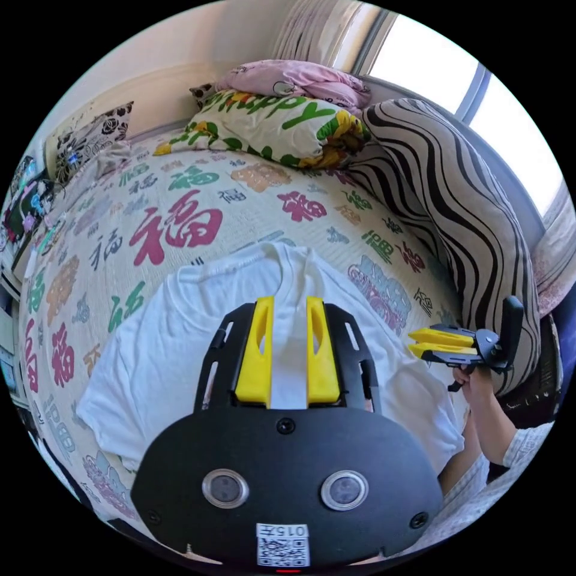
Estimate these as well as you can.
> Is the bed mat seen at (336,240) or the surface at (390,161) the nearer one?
bed mat seen at (336,240)
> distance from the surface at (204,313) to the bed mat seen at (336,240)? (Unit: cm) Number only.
37.7
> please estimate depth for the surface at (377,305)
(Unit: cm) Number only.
37.6
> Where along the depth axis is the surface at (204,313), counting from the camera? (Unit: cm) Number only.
28.1
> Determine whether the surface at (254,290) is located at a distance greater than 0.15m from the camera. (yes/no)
yes
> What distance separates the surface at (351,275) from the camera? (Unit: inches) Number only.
15.8
